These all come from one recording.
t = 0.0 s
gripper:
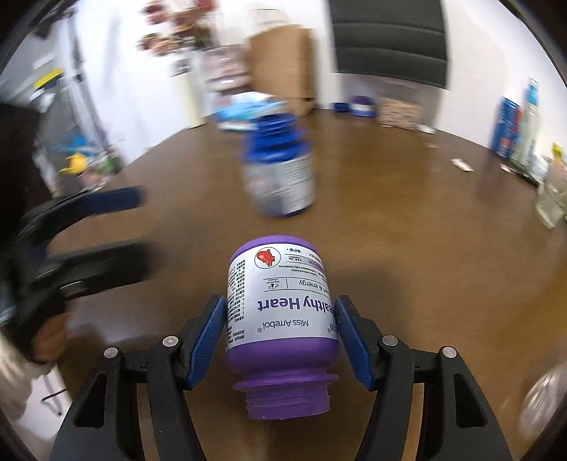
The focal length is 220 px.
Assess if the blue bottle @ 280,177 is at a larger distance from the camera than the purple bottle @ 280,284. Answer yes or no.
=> yes
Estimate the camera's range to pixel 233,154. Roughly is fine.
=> about 37 centimetres
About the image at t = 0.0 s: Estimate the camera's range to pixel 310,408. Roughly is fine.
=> about 7 centimetres
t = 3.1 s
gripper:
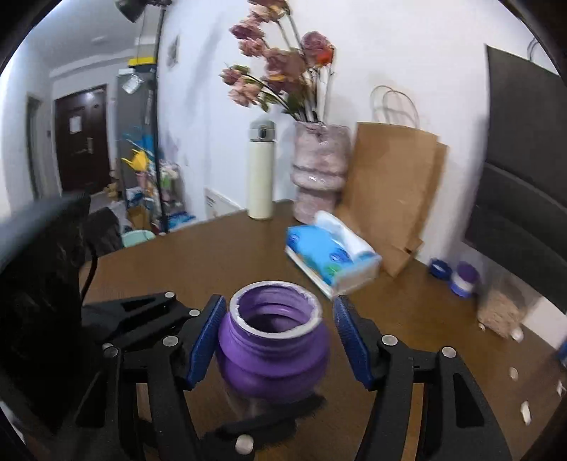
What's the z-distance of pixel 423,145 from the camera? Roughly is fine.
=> about 28 centimetres
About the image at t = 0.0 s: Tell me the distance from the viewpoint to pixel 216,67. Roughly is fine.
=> about 46 centimetres
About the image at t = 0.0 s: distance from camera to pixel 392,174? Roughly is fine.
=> about 27 centimetres
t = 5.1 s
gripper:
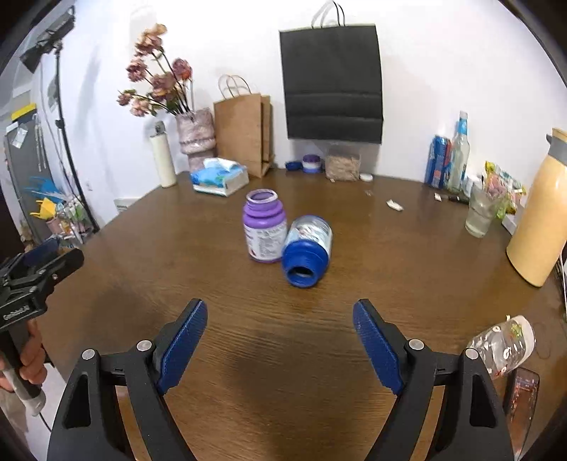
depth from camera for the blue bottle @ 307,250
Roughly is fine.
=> about 26 centimetres
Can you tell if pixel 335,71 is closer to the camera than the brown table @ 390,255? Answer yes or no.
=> no
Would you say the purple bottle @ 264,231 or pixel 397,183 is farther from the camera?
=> pixel 397,183
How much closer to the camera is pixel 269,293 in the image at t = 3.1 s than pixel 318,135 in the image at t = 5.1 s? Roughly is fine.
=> 39 centimetres
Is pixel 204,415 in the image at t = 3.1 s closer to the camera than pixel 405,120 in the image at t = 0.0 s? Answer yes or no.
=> yes
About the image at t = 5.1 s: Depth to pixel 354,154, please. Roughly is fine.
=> about 57 centimetres
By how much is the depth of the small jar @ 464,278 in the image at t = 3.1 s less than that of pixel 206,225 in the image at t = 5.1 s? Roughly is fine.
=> 14 centimetres
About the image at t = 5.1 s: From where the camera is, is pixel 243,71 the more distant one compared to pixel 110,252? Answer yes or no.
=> yes
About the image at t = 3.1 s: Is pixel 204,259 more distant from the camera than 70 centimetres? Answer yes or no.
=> no
